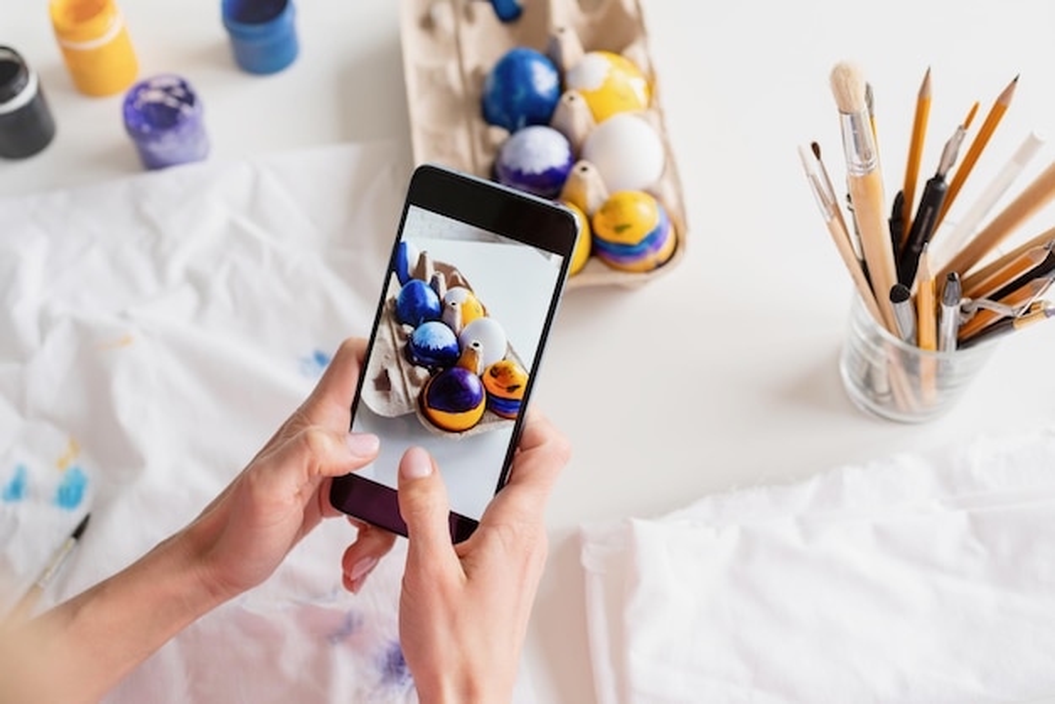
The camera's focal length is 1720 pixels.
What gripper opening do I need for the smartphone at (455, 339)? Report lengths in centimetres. Approximately 7.2 cm
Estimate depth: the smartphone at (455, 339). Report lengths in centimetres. Approximately 72.8 cm
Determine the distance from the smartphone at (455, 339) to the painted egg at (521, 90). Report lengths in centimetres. Approximately 20.1 cm
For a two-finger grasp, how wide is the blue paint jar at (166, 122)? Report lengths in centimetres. Approximately 4.1 cm
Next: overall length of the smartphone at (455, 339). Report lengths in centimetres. Approximately 15.4 cm
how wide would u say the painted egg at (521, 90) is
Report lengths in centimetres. Approximately 4.4 cm
